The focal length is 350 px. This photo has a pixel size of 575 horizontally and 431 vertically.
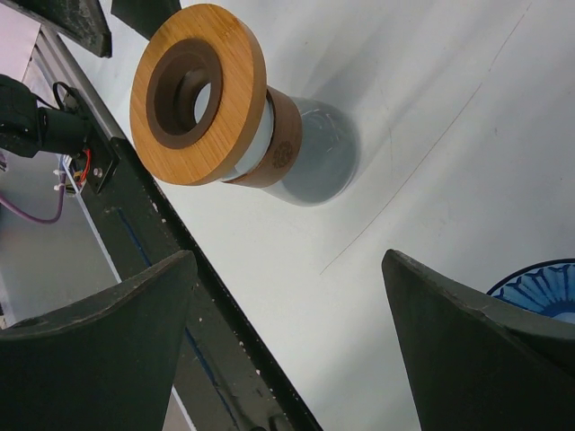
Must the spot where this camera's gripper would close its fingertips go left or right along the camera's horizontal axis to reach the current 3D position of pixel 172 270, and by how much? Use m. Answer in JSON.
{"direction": "left", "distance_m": 0.040}

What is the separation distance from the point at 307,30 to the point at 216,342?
1.056 feet

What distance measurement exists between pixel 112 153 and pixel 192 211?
182 mm

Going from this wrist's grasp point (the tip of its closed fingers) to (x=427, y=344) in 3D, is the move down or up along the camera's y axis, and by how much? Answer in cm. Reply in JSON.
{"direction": "down", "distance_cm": 2.1}

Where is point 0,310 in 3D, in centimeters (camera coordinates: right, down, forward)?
(-60.5, 19.2, 72.2)

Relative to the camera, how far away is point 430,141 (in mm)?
258

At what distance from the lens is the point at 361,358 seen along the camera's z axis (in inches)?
11.11

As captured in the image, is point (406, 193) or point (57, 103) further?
point (57, 103)

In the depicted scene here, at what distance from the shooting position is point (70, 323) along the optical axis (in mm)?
75

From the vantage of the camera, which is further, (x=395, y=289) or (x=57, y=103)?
(x=57, y=103)

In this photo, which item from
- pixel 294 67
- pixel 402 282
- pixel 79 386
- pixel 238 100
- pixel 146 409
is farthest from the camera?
pixel 294 67

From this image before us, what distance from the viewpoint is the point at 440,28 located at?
0.841ft

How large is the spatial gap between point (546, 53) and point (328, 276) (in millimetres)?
217

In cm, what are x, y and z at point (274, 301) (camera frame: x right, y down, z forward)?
(-1.6, 7.9, 33.4)

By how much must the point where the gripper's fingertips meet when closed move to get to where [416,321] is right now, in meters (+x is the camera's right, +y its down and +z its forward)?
(0.041, 0.016, -0.038)

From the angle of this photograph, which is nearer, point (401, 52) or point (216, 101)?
point (216, 101)

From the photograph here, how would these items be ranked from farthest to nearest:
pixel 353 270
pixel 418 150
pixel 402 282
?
pixel 353 270, pixel 418 150, pixel 402 282

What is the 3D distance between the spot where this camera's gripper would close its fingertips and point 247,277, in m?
0.21

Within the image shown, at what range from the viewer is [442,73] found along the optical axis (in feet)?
0.84

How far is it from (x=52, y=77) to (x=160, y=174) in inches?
23.70

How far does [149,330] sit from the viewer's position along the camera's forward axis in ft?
0.34

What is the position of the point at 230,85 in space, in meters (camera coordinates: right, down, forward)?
(-0.030, -0.066, 0.175)

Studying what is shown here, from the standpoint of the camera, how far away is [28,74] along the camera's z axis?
697mm

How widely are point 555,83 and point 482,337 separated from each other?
0.718 ft

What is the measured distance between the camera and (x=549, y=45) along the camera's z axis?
219mm

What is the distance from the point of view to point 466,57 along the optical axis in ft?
0.81

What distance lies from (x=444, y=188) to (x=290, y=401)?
0.23 metres
